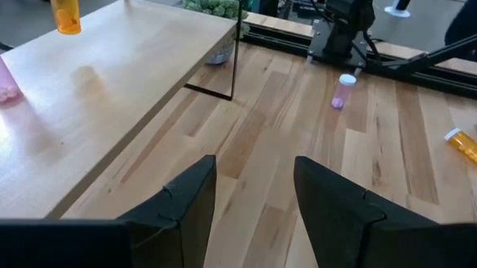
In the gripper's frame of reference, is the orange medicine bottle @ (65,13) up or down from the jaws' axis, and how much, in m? Up by 0.070 m
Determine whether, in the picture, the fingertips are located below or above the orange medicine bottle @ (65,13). Below
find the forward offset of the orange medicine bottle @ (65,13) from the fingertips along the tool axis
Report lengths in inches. 8.4 in
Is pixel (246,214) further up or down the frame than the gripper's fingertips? Down
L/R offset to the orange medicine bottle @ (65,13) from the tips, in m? Left by 0.196 m
